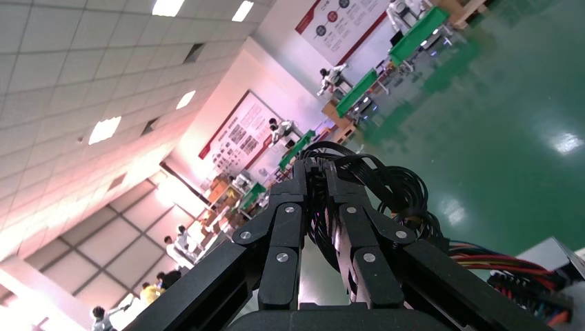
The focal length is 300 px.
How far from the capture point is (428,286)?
0.09 meters

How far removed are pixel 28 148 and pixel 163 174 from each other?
3928 millimetres

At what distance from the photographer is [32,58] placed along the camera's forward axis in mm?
2505

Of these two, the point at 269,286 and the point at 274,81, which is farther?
the point at 274,81

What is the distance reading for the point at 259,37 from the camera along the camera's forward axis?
5.87 meters

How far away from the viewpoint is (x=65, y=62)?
2.80 m

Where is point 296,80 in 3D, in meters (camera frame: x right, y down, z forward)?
(0.027, -1.739, 5.932)

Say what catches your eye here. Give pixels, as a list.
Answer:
- cables (392, 190)

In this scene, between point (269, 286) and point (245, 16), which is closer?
point (269, 286)

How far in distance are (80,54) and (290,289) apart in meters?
3.65

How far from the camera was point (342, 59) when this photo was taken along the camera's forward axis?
222.71 inches

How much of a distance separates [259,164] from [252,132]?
732mm

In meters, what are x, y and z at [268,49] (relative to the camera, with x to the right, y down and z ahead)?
(-0.528, -2.328, 5.897)

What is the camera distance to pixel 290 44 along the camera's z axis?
18.958 feet

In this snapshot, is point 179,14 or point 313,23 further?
point 313,23

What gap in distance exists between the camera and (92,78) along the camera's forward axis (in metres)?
3.23

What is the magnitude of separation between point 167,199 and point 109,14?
15.882ft

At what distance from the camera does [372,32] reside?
541.5cm
